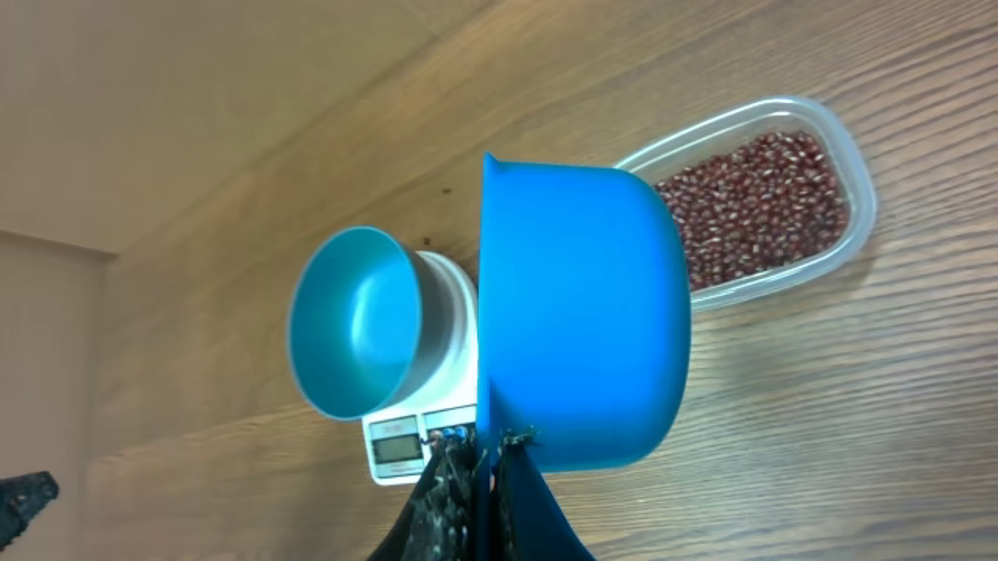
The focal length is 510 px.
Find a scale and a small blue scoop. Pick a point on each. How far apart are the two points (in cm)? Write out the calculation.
Scale: pixel (438, 407), depth: about 46.8 cm
Small blue scoop: pixel (583, 289), depth: about 9.6 cm
Offset across the image: about 13.6 cm
Depth offset = 46.8 - 9.6 = 37.2 cm
Total distance = sqrt(offset across the image^2 + depth offset^2) = sqrt(13.6^2 + 37.2^2) = 39.6 cm
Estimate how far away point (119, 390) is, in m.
0.87
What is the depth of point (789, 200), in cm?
31.4
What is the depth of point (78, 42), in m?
0.52
